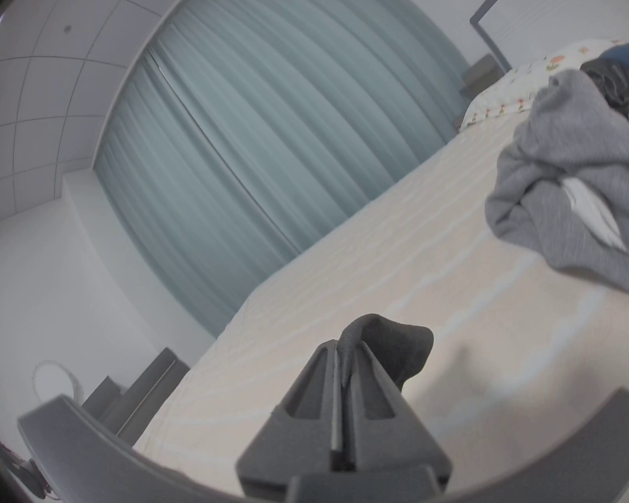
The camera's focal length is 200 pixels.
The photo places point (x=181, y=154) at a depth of 135.3cm.
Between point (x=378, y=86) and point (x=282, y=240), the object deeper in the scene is point (x=282, y=240).
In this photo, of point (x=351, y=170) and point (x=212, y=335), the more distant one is point (x=212, y=335).
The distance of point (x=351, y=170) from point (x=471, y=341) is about 117.1cm.
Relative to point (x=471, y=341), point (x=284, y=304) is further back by 45.5cm.
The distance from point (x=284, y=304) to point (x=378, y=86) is 124.6cm.
